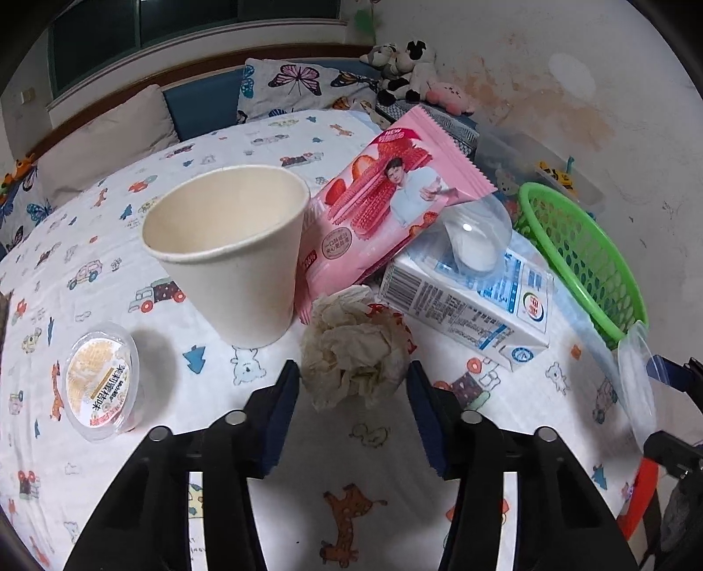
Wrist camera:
**Check this for me: is the paper wrapper narrower than 2 centimeters? Return JSON.**
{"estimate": false}

**With respect to the picture, does the pink snack packet head down or up to reach the paper wrapper? Return JSON.**
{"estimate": "down"}

